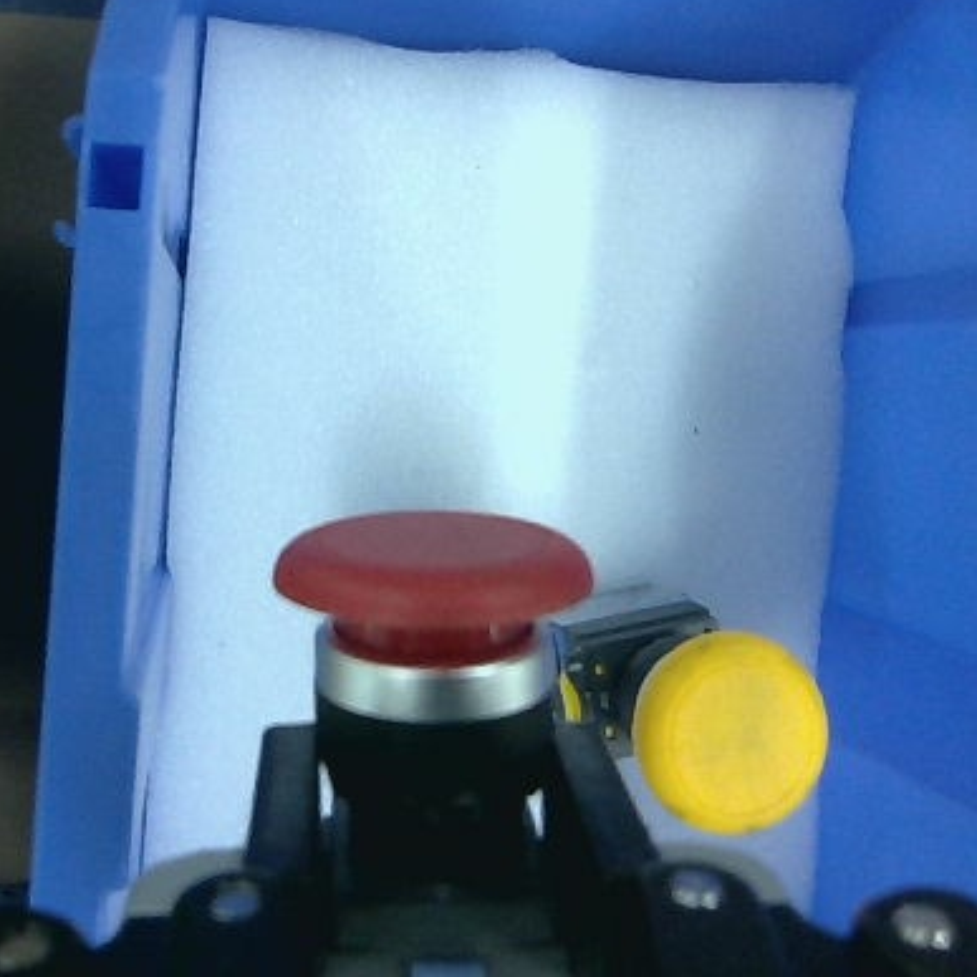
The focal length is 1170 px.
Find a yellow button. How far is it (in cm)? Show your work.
Pixel: (728, 725)
Opposite edges: (729, 632), (729, 831)
Apparent size = 831 - 632 = 199 px
True size ≈ 3.7 cm
Depth = focal length × true size / apparent size = 1170 × 3.7 / 199 = 21.8 cm
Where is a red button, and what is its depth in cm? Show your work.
Pixel: (420, 586)
Opposite edges: (278, 589), (589, 589)
Apparent size = 589 - 278 = 311 px
True size ≈ 4.0 cm
Depth = focal length × true size / apparent size = 1170 × 4.0 / 311 = 15.0 cm
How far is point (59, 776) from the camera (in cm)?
17.7
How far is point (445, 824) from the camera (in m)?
0.135
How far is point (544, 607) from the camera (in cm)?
14.5
